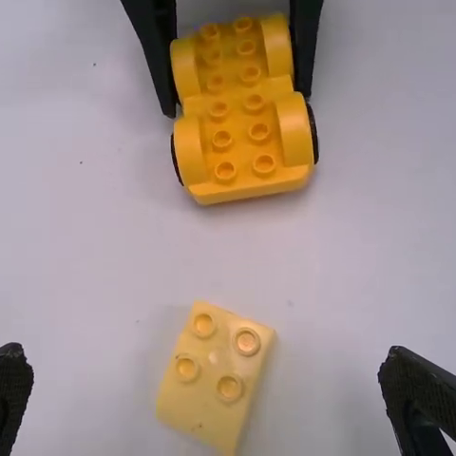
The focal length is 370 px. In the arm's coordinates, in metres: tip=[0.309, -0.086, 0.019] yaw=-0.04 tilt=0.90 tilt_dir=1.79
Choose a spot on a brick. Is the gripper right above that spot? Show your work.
Brick: pixel (216, 378)
Going straight down, the gripper lands at: (236, 371)
Offset right in the picture ≈ -0.007 m
Offset up in the picture ≈ -0.001 m
Picture right, in the arm's axes = (cos(yaw), sin(yaw)) = (cos(-0.04), sin(-0.04)) = (0.999, -0.040)
Picture up, in the arm's axes = (-sin(yaw), cos(yaw)) = (0.040, 0.999)
Move = offset right · picture right + offset up · picture up = -0.007 · (0.999, -0.040) + (-0.001) · (0.040, 0.999) = (-0.007, -0.001) m
Target = tip + move = (0.309, -0.086) + (-0.007, -0.001) = (0.302, -0.087) m
Length of the move = √((-0.007)² + (-0.001)²) = 0.007 m
Lined up (within 0.02 m)? 0.007 < 0.02, so yes
